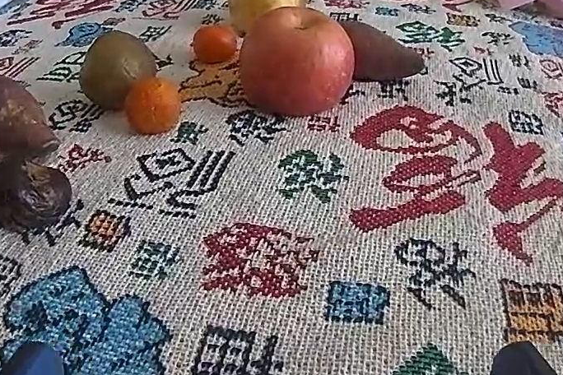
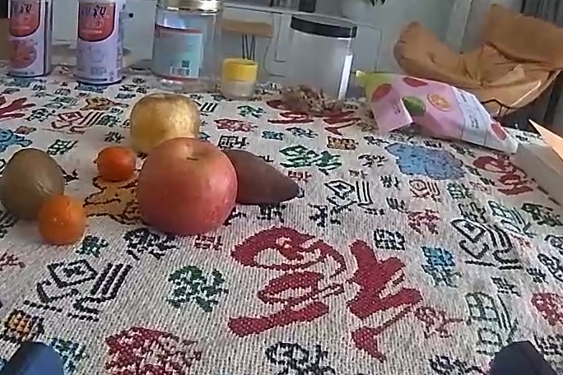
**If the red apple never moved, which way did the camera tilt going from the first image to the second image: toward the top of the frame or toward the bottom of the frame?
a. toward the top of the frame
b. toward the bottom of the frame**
a

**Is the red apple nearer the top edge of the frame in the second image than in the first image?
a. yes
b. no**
b

